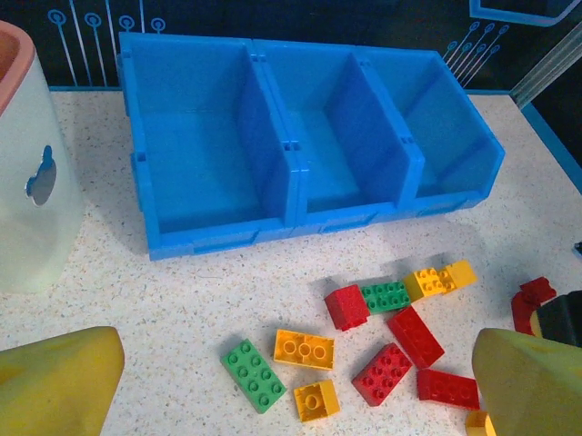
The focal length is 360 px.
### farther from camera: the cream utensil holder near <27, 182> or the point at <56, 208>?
the point at <56, 208>

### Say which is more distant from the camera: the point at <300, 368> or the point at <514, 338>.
the point at <300, 368>

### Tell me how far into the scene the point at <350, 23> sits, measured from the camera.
about 21 in

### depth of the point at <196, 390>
about 13 in

